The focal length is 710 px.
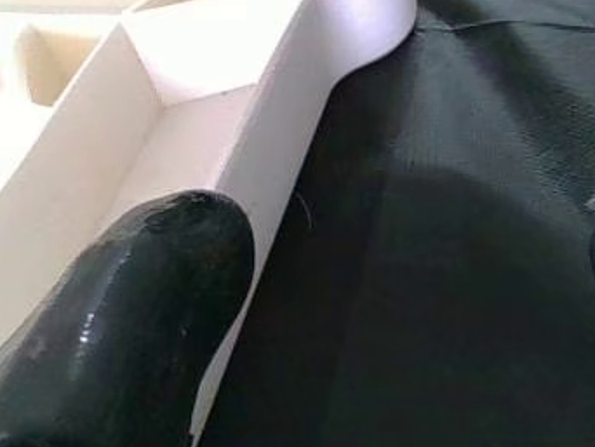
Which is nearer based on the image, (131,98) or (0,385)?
(0,385)

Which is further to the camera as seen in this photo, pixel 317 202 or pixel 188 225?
pixel 317 202

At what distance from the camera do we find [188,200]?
0.315 ft

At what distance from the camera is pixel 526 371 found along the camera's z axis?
0.145 meters

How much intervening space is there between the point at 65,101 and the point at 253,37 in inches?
2.02

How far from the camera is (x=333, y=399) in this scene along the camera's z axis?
0.153 m

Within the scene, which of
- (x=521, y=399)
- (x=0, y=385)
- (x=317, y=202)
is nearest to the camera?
(x=0, y=385)

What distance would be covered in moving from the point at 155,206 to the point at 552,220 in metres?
0.109

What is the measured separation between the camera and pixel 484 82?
20.2 cm

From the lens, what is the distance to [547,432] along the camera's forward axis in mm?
136

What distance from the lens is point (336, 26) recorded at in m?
0.196

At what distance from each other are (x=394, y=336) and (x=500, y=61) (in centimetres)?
9.6

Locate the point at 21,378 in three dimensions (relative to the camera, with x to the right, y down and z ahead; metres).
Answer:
(-0.023, 0.013, 0.063)

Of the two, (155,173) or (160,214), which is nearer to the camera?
(160,214)

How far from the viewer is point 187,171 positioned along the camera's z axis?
0.190 metres

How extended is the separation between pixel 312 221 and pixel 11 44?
0.094 meters

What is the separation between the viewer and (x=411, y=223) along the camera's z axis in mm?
177

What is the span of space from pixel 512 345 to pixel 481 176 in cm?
5.0

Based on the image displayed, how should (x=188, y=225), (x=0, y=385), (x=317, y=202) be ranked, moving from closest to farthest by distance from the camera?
(x=0, y=385) < (x=188, y=225) < (x=317, y=202)

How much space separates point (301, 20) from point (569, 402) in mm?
109

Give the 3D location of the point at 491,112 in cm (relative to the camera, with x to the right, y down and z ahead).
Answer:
(5.5, -3.1, 19.4)

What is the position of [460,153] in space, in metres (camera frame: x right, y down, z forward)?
(0.044, -0.019, 0.187)

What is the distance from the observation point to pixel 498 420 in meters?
0.140
